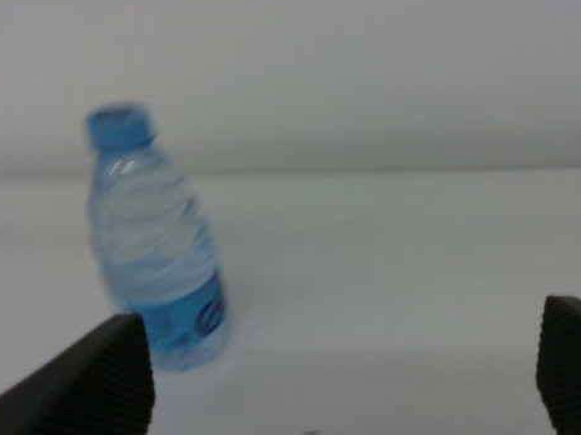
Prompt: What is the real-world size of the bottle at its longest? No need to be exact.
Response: about 6 in

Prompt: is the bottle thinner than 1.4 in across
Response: nope

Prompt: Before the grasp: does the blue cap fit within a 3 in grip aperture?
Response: yep

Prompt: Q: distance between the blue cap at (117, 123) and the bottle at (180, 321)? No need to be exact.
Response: about 5 in

